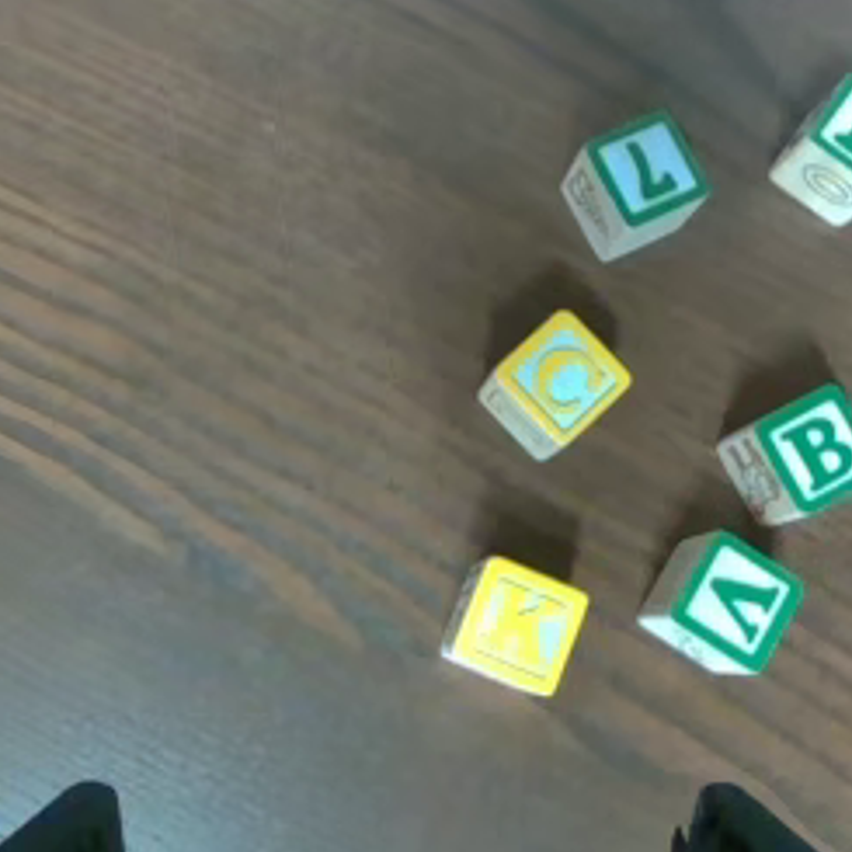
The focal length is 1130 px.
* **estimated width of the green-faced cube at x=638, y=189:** 4 centimetres
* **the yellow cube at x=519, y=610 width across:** 3 centimetres
